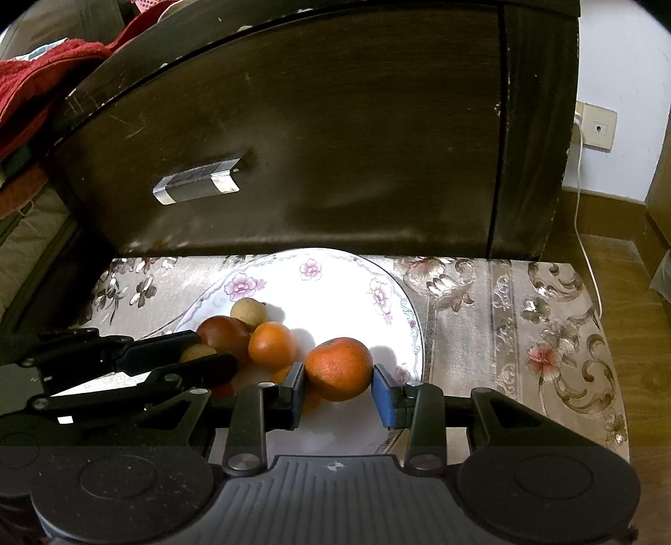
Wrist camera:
Reading the scene right to left like a line of text, which comes first, the orange fruit at (339, 367) or the tan round fruit at (196, 351)?
The orange fruit

If this photo were mirrored horizontally, which would appear on the left, the tan round fruit at (196, 351) or the orange fruit at (339, 367)?
The orange fruit

